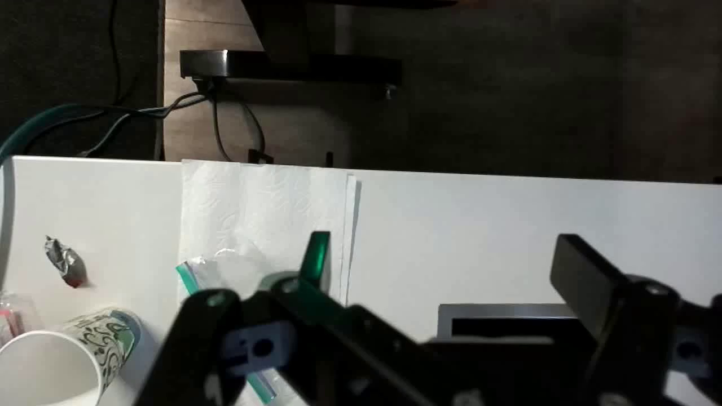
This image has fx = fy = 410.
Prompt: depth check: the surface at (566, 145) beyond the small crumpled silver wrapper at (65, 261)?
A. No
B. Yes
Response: B

